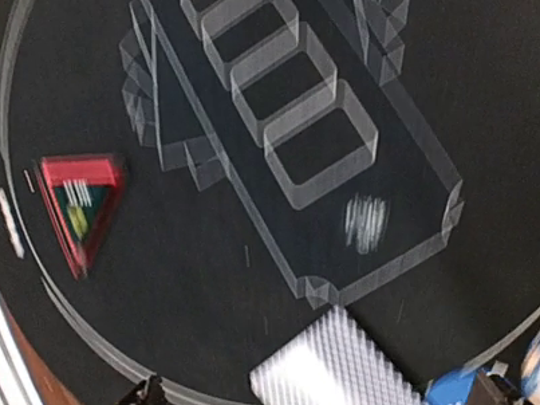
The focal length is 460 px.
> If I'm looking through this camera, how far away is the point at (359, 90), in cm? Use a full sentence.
The point at (359, 90) has a depth from the camera of 19.8 cm.
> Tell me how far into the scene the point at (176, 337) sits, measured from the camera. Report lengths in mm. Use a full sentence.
Looking through the camera, the point at (176, 337) is about 227 mm away.
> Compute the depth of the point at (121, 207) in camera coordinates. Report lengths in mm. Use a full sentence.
From the lens, the point at (121, 207) is about 240 mm away.
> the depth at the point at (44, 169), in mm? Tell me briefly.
The point at (44, 169) is at a depth of 256 mm.
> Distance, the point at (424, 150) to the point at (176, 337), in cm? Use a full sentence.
The direct distance between the point at (424, 150) and the point at (176, 337) works out to 15.3 cm.
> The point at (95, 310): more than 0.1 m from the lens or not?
yes
